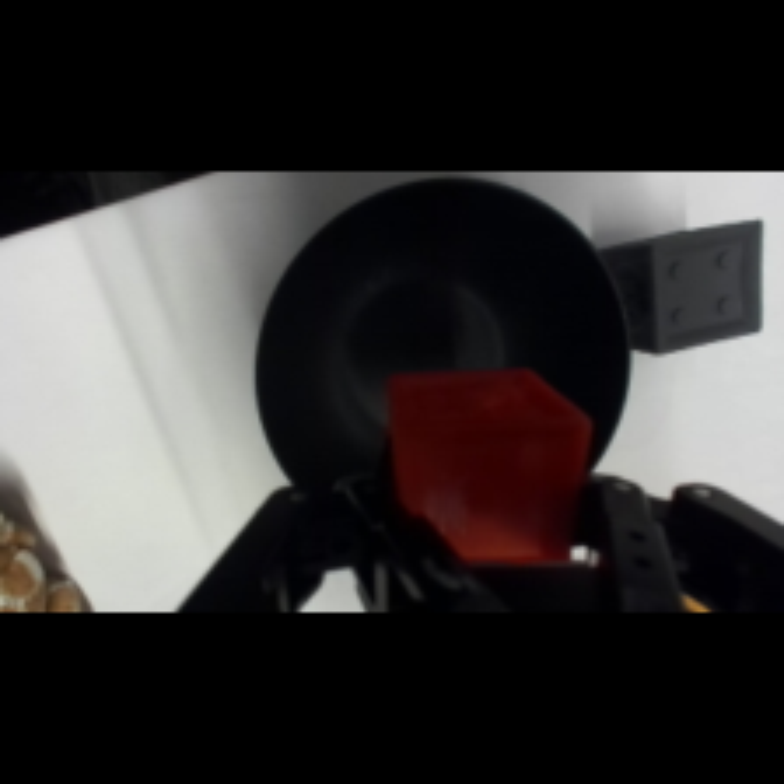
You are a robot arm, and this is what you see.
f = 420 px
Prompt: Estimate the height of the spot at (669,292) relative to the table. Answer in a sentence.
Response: Its height is 0.051 m.

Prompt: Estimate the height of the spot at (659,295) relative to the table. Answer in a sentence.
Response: It's 0.051 m up.

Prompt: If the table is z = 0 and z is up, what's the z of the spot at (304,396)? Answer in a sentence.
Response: Its height is 0.032 m.

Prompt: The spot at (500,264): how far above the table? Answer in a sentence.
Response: Its height is 0.016 m.

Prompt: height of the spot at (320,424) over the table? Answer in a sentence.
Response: It's 0.028 m up.

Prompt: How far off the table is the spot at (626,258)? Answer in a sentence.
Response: It's 0.034 m up.

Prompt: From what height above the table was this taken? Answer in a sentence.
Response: It's 0.258 m up.

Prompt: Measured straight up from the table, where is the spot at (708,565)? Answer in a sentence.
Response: It's 0.169 m up.

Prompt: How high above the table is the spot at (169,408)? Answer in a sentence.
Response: It's 0.000 m up.

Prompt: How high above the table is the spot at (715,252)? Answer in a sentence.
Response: It's 0.051 m up.

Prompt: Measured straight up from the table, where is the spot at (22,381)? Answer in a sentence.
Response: Its height is 0.000 m.

